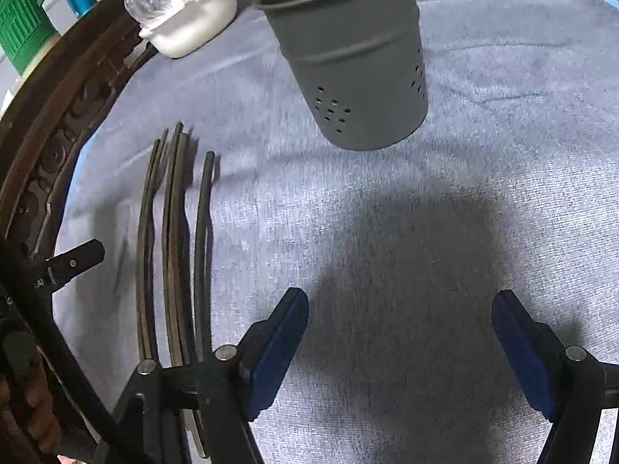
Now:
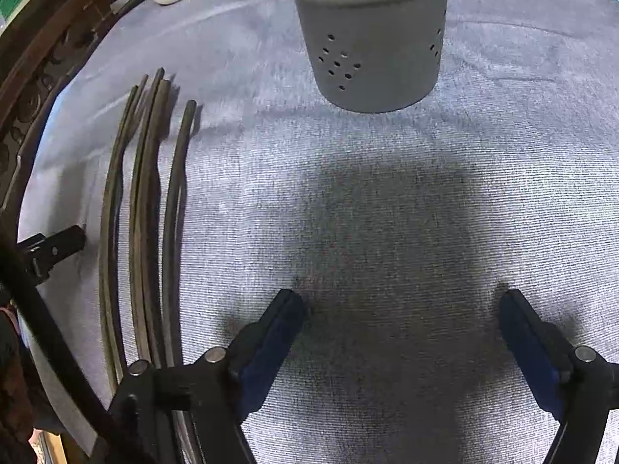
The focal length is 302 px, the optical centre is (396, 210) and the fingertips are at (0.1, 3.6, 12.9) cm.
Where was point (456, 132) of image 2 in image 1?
[444, 159]
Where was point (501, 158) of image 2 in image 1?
[487, 177]
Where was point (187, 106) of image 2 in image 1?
[206, 156]
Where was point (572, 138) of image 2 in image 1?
[559, 147]
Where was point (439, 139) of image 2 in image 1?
[429, 167]
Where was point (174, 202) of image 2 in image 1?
[201, 242]
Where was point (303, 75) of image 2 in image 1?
[307, 120]
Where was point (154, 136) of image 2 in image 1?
[179, 185]
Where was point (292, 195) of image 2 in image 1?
[304, 229]
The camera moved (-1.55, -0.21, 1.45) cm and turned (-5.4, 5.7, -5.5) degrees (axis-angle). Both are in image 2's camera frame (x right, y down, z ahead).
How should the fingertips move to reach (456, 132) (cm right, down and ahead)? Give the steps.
Match in image 1: (444, 159)
Lens distortion: small
Corrected for the turn = (444, 159) rotated by (5.4, -5.7, 5.5) degrees = (420, 133)
Disparity in x = 420 - 456 = -36 px
Pixels from centre = 420 - 396 = 24 px
Depth = (focal length × move right - pixels from centre × move ahead) / disparity = (302 × (-1.55) - 24 × 1.45) / (-36) = (-468.1 - 34.8) / (-36) = -502.9 / (-36) = 14.0 cm
Right of the camera ≈ 2.9 cm
Down from the camera ≈ -3.8 cm
Offset = (right, down, depth) - fingertips = (2.9, -3.8, 14.0) - (0.1, 3.6, 12.9) = (2.8, -7.4, 1.1) cm
Between the fingers? no
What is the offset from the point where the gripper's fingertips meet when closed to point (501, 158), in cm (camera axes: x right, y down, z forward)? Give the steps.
Match in image 1: (487, 177)
Lens distortion: small
Corrected for the turn = (487, 177) rotated by (5.4, -5.7, 5.5) degrees = (460, 156)
Disparity in x = 460 - 501 = -41 px
Pixels from centre = 460 - 396 = 64 px
Depth = (focal length × move right - pixels from centre × move ahead) / disparity = (302 × (-1.55) - 64 × 1.45) / (-41) = (-468.1 - 92.8) / (-41) = -560.9 / (-41) = 13.7 cm
Right of the camera ≈ 5.0 cm
Down from the camera ≈ -2.5 cm
Offset = (right, down, depth) - fingertips = (5.0, -2.5, 13.7) - (0.1, 3.6, 12.9) = (4.9, -6.1, 0.8) cm
Between the fingers? no
